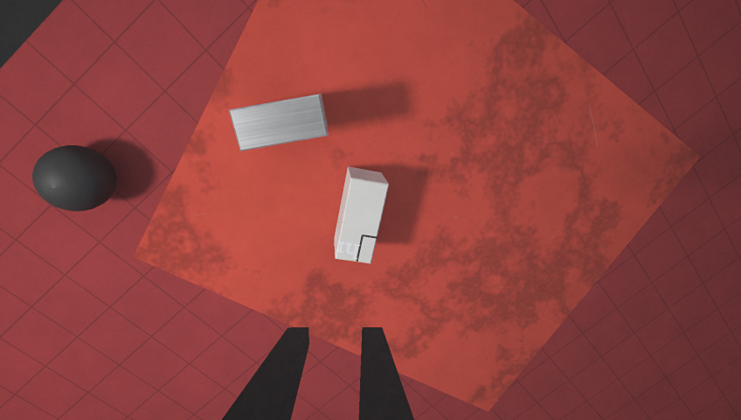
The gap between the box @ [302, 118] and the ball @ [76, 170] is 3.8 inches.
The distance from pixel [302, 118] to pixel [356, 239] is 3.6 inches.
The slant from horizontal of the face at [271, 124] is 0°.
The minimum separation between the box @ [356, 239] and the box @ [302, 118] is 1.3 inches.
